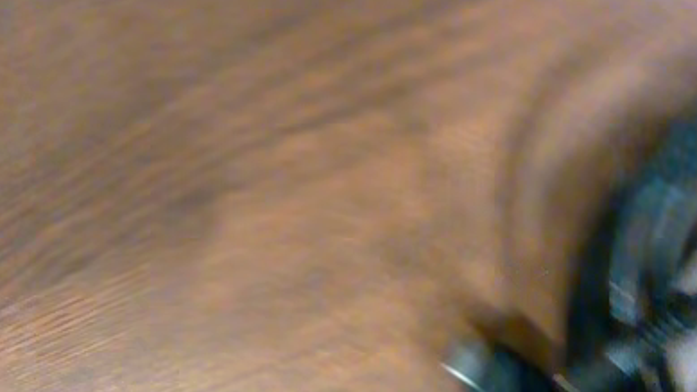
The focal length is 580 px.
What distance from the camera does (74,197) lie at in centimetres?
21.5

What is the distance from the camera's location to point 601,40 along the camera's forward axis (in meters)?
0.20

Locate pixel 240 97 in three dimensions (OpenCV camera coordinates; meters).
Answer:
(-0.040, -0.036, 0.211)

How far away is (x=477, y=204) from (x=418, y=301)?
0.125 ft

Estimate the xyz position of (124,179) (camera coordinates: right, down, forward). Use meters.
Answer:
(-0.086, -0.006, 0.214)

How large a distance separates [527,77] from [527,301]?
7.4 cm

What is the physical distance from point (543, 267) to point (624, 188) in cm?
3.5

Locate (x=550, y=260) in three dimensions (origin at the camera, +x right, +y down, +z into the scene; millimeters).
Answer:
(65, 21, 200)

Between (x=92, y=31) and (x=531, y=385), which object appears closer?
(x=531, y=385)

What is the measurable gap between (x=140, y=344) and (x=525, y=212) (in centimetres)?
14.5

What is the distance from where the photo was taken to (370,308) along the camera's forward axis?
204mm

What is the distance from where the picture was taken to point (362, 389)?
203 mm

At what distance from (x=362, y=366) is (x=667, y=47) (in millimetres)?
142

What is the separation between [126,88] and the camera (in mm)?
216

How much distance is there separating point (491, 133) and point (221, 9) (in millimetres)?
106

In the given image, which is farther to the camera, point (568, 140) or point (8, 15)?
point (8, 15)

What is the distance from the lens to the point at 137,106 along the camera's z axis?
21.5 centimetres

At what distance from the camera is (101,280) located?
21.3cm

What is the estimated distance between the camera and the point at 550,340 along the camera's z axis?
0.650 feet

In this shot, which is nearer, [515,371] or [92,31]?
[515,371]

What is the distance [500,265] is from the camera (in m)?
0.20
